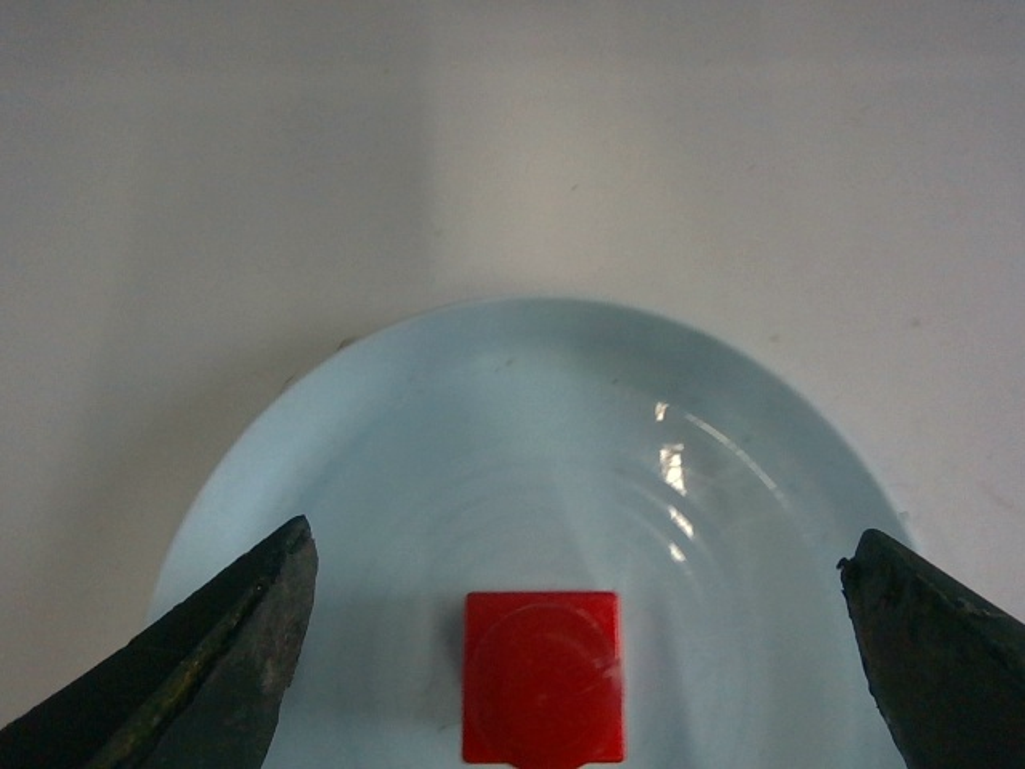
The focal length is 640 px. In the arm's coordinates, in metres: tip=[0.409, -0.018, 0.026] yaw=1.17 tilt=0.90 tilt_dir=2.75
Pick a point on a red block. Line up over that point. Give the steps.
Red block: pixel (543, 678)
Where the gripper would land: (562, 581)
Offset right in the image ≈ -0.005 m
Offset up in the image ≈ -0.021 m
Image right, in the arm's axes = (cos(yaw), sin(yaw)) = (cos(1.17), sin(1.17)) = (0.390, 0.921)
Image up, in the arm's axes = (-sin(yaw), cos(yaw)) = (-0.921, 0.390)
Move = offset right * image right + offset up * image up = -0.005 * (0.390, 0.921) + (-0.021) * (-0.921, 0.390) = (0.017, -0.013) m
New position = tip + move = (0.409, -0.018) + (0.017, -0.013) = (0.426, -0.031) m
Length of the move = sqrt(0.017^2 + (-0.013)^2) = 0.021 m
Already lined up (within 0.02 m)? 0.021 >= 0.02, so no
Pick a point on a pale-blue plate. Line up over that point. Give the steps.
Pale-blue plate: pixel (529, 417)
Where the gripper would land: (562, 581)
Offset right in the image ≈ -0.009 m
Offset up in the image ≈ 0.045 m
Image right, in the arm's axes = (cos(yaw), sin(yaw)) = (cos(1.17), sin(1.17)) = (0.390, 0.921)
Image up, in the arm's axes = (-sin(yaw), cos(yaw)) = (-0.921, 0.390)
Move = offset right * image right + offset up * image up = -0.009 * (0.390, 0.921) + 0.045 * (-0.921, 0.390) = (-0.045, 0.009) m
New position = tip + move = (0.409, -0.018) + (-0.045, 0.009) = (0.364, -0.009) m
Length of the move = sqrt((-0.045)^2 + 0.009^2) = 0.046 m
Already lined up (within 0.02 m)? 0.046 >= 0.02, so no
